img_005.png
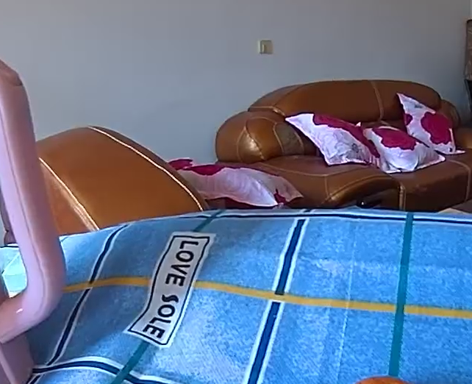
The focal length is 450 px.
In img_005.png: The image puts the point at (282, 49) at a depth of 2.7 m.
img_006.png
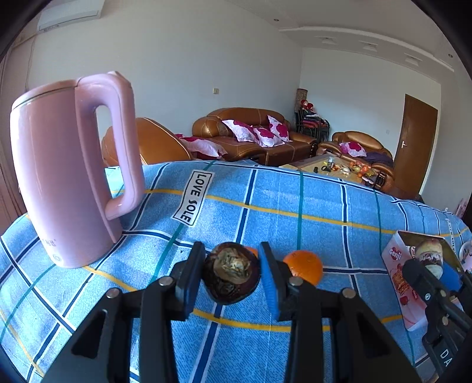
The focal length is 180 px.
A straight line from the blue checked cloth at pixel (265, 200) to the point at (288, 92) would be 4.1 m long.
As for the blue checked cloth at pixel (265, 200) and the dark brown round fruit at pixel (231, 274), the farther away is the blue checked cloth.
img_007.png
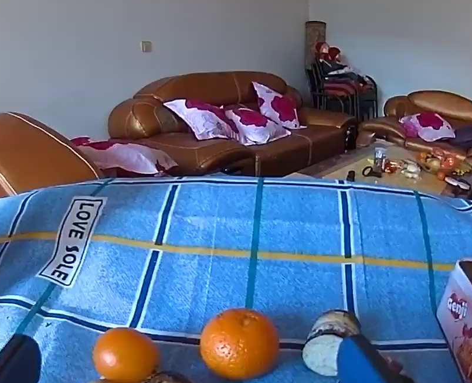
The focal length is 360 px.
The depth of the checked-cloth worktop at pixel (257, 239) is 0.3 m.
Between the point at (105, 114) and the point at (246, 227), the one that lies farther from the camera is the point at (105, 114).
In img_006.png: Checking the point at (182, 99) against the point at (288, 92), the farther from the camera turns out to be the point at (288, 92).
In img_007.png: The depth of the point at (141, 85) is 2.5 m.
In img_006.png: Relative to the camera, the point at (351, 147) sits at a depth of 2.6 m.
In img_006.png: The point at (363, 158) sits 2.5 m from the camera.
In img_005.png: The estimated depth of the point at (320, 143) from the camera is 2.2 m.
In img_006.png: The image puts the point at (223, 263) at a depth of 0.1 m.
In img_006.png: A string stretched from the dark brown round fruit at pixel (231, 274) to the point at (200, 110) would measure 2.5 m.
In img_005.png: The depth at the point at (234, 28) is 2.5 m.
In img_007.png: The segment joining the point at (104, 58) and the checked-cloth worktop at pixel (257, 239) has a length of 2.4 m.
